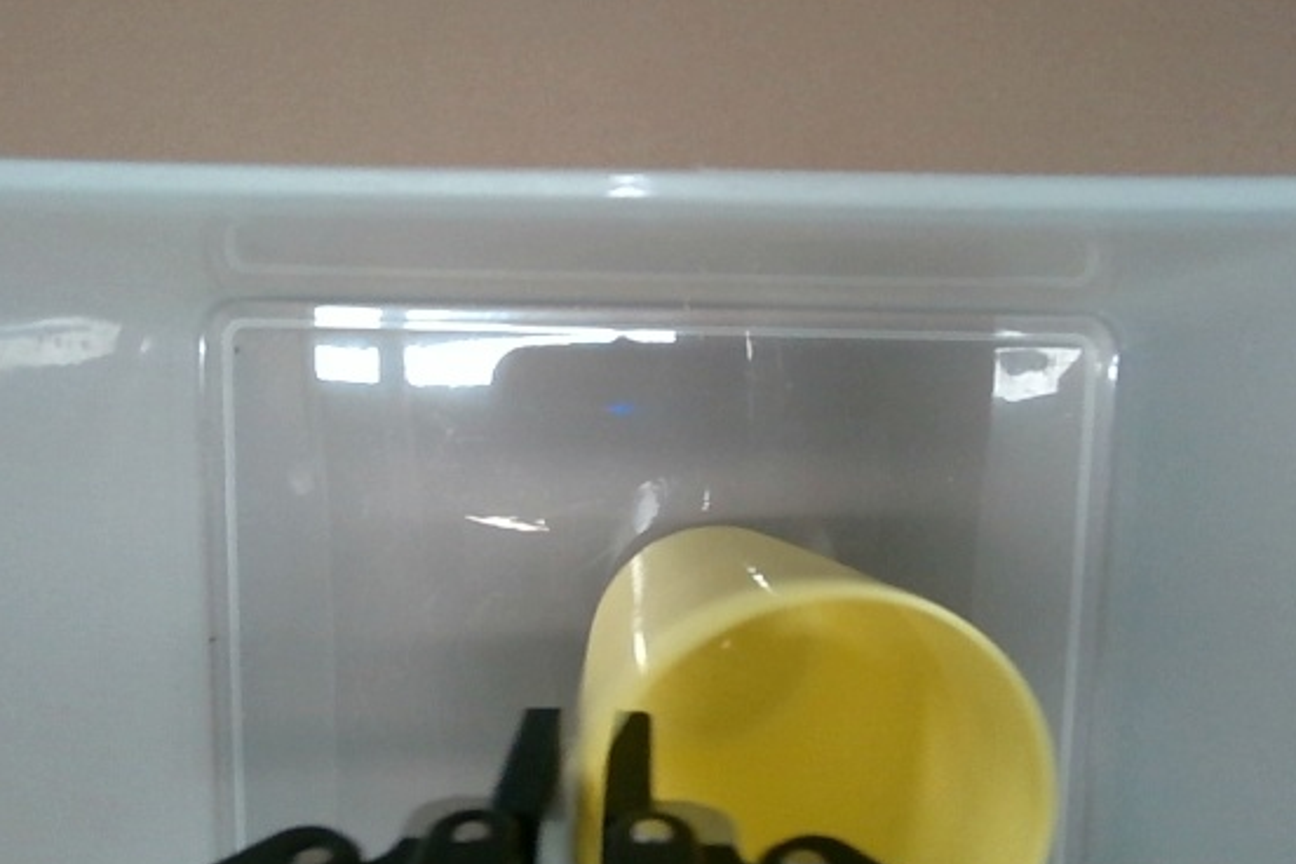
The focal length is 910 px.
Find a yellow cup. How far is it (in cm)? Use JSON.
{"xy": [825, 703], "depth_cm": 20.1}
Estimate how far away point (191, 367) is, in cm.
21.5
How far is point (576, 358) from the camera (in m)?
0.220
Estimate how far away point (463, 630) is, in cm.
22.5
